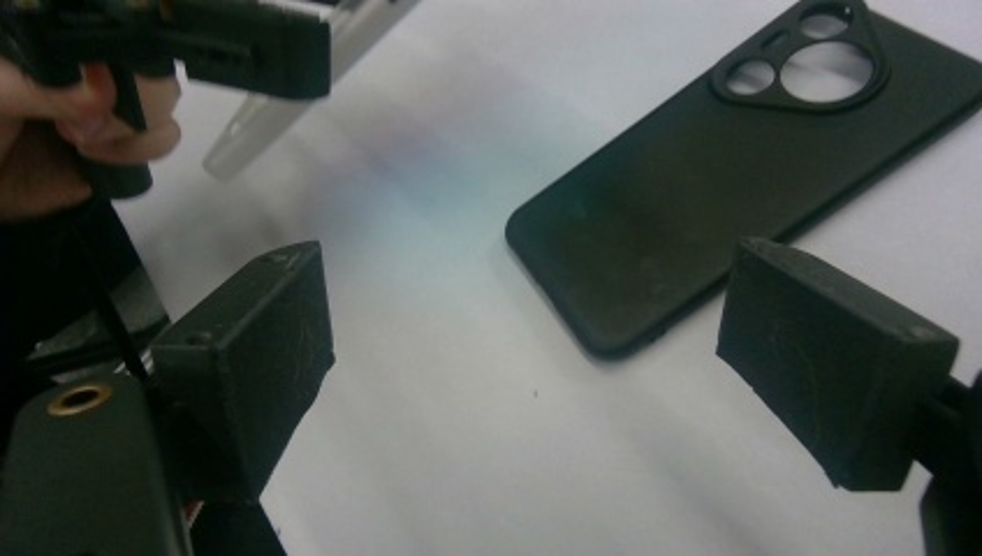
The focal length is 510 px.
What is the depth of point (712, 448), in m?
0.158
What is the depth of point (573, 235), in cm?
19.6
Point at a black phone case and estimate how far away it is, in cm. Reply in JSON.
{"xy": [735, 165], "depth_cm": 18.3}
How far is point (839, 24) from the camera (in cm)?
19.7
